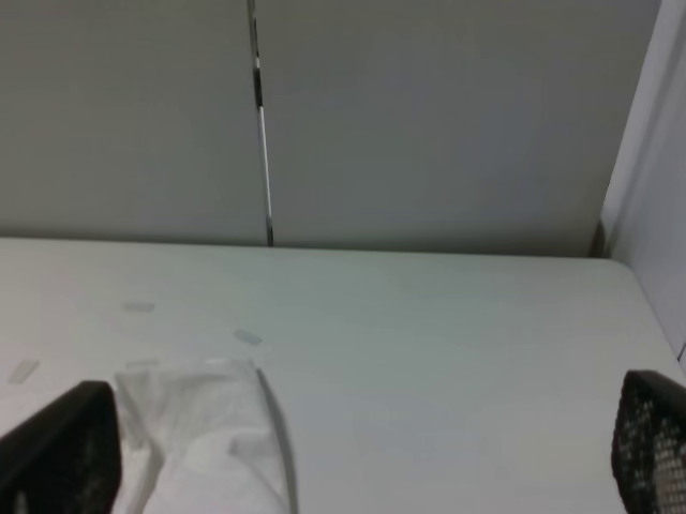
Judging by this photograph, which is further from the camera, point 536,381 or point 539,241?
point 539,241

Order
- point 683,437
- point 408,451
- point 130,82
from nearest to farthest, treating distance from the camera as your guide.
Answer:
point 683,437 → point 408,451 → point 130,82

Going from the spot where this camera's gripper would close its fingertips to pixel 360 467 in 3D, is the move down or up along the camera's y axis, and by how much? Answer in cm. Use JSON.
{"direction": "down", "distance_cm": 13.5}

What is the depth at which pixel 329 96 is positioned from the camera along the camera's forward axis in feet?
2.278

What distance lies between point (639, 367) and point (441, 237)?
27.0 centimetres

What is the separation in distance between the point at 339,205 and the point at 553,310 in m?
0.270

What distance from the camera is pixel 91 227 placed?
2.633 ft

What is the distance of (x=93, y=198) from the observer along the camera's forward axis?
2.554ft

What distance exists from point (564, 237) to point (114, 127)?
54.3 cm

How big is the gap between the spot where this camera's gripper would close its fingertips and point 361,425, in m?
0.453

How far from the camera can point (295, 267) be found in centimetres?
76.1

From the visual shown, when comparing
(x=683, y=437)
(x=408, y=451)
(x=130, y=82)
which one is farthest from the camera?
(x=130, y=82)

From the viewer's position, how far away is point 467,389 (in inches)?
23.46

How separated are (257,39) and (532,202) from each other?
14.32 inches

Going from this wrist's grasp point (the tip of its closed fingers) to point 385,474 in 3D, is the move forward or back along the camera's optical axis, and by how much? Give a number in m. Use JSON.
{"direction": "forward", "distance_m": 0.394}

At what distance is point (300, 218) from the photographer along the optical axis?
2.579 ft

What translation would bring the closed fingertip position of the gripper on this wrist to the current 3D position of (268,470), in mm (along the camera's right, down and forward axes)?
(-61, 135, 393)

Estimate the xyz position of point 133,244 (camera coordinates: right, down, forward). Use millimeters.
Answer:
(-255, -20, 799)

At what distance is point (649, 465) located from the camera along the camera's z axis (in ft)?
0.354

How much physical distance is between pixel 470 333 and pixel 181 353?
11.43 inches

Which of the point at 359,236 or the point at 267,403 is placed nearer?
the point at 267,403

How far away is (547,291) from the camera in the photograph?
72.5 centimetres

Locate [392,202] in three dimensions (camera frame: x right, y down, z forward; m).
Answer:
(0.063, -0.070, 0.770)

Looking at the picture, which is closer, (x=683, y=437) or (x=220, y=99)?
(x=683, y=437)

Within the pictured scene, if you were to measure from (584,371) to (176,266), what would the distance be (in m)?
0.459

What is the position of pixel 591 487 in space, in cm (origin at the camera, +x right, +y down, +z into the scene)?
(19.4, 17.6, 50.5)

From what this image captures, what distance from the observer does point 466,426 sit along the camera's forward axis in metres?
0.558
